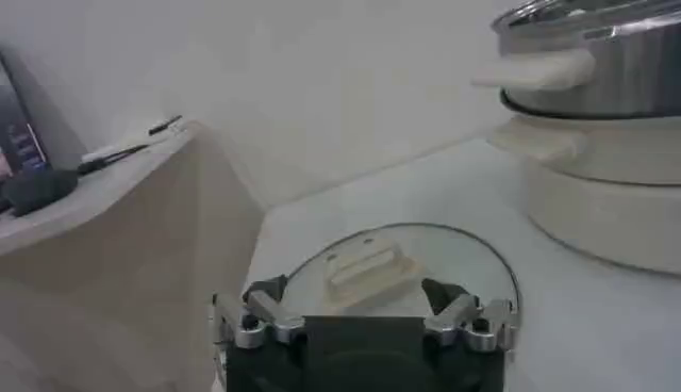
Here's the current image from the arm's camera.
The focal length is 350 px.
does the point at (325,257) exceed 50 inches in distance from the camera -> No
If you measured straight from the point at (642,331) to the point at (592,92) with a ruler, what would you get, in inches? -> About 7.3 inches
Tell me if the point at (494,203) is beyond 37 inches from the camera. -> No
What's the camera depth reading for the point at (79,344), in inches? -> About 31.9 inches
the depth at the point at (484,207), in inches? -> About 18.5 inches
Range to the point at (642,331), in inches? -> About 10.5 inches
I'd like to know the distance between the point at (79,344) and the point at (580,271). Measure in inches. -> About 39.3 inches
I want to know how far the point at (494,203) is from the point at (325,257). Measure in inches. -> About 9.4 inches
